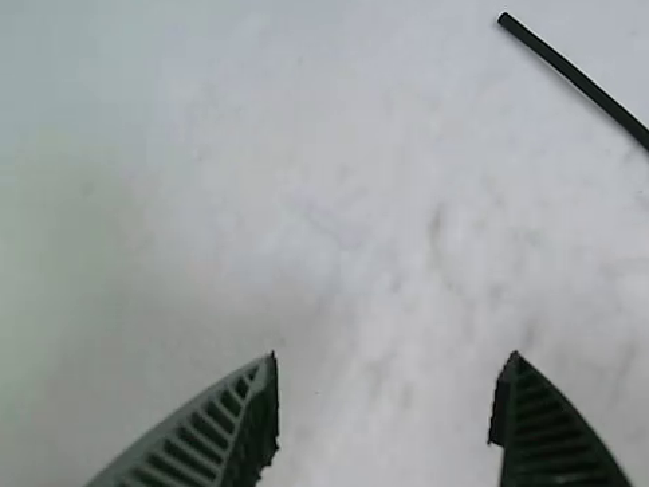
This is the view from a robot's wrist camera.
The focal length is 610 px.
From the camera's point of view, is the surface at column 255, row 48 or the surface at column 165, row 332 farther away?
=> the surface at column 255, row 48
Now find how far the surface at column 169, row 219 is from the surface at column 165, row 332. (in centimetres) Roughly is fine.
=> 4 cm
Estimate how far from the lens the surface at column 169, row 219 is. (in centimetres) Roughly is fine.
=> 21 cm
How much distance separates the camera from the surface at column 110, row 271 in centimetres? Roughly is fine.
=> 20 cm
Which object has the greater depth, the surface at column 142, row 35 or the surface at column 502, row 270?
=> the surface at column 142, row 35
Need depth of the surface at column 83, row 207 from the camera. (in centimetres) Roughly is fine.
=> 21 cm
